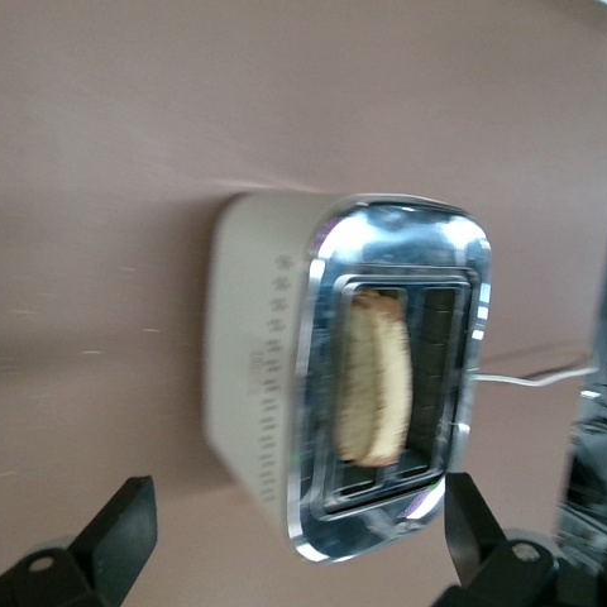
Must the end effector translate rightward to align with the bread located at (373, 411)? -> yes
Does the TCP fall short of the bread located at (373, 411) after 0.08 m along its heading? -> yes
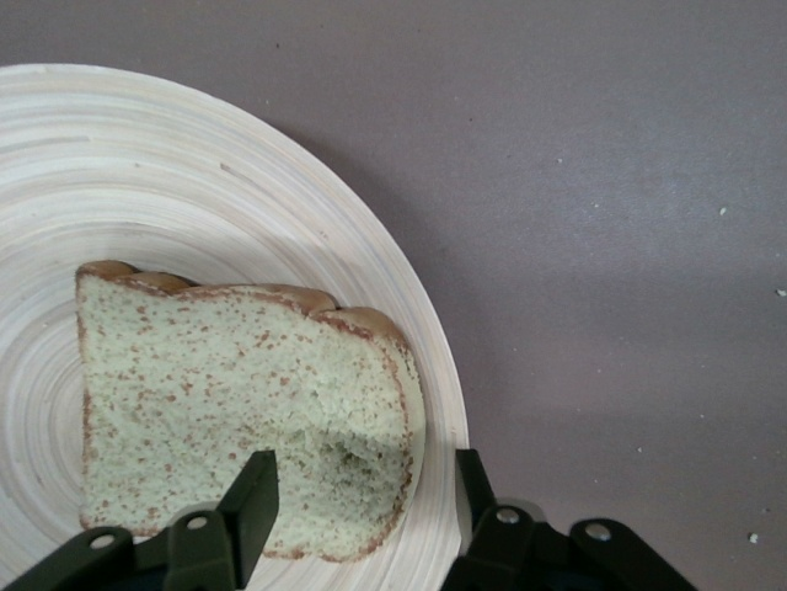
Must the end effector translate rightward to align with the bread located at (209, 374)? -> no
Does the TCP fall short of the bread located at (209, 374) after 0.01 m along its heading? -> yes
